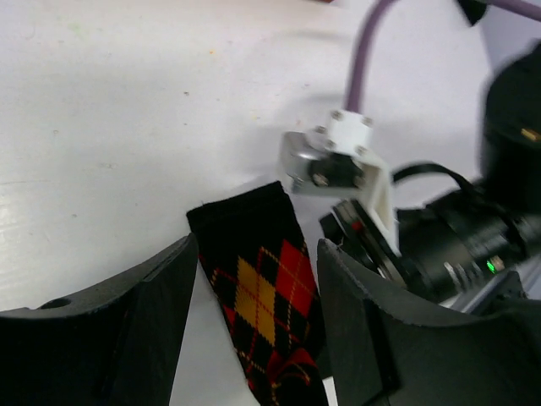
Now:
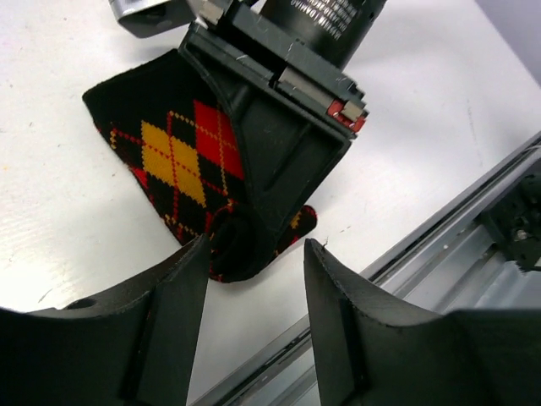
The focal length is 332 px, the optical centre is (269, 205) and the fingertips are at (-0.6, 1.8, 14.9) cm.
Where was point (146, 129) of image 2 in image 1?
[241, 267]
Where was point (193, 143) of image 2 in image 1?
[274, 280]
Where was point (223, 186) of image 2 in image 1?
[287, 321]
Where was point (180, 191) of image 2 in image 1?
[258, 332]
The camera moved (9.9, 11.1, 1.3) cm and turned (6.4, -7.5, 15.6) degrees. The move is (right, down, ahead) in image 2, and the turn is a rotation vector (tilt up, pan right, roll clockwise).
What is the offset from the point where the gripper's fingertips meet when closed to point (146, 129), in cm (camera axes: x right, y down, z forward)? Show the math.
Match in image 1: (241, 267)
Lens distortion: small
With the camera's turn undone = (241, 267) rotated by (-6.4, 7.5, -15.6) degrees = (307, 306)
Shift in y = 306 − 129 = 177 px
Pixels from centre = 306 − 205 = 101 px
Depth = (focal length × move down − pixels from centre × move ahead) ÷ shift = (332 × 11.1 − 101 × 1.3) ÷ 177 = (3685.2 − 131.3) ÷ 177 = 3553.9 ÷ 177 = 20.1 cm
Right of the camera = (x − centre x) × depth ÷ focal length = (146 − 269) × 20.1 ÷ 332 = -7.4 cm
Down from the camera = (y − centre y) × depth ÷ focal length = (129 − 205) × 20.1 ÷ 332 = -4.6 cm
From the fingertips = (right, down, depth) − fingertips = (-7.4, -4.6, 20.1) − (-0.6, 1.8, 14.9) = (-6.8, -6.4, 5.2) cm
Between the fingers? no
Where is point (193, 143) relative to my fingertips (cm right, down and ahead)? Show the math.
Match in image 1: (274, 280)
Lens distortion: small
With the camera's turn undone = (274, 280) rotated by (-6.4, 7.5, -15.6) degrees = (344, 311)
Shift in y = 311 − 143 = 168 px
Pixels from centre = 311 − 205 = 106 px
Depth = (focal length × move down − pixels from centre × move ahead) ÷ shift = (332 × 11.1 − 106 × 1.3) ÷ 168 = (3685.2 − 137.8) ÷ 168 = 3547.4 ÷ 168 = 21.1 cm
Right of the camera = (x − centre x) × depth ÷ focal length = (193 − 269) × 21.1 ÷ 332 = -4.8 cm
Down from the camera = (y − centre y) × depth ÷ focal length = (143 − 205) × 21.1 ÷ 332 = -3.9 cm
From the fingertips = (right, down, depth) − fingertips = (-4.8, -3.9, 21.1) − (-0.6, 1.8, 14.9) = (-4.2, -5.7, 6.2) cm
Between the fingers? no
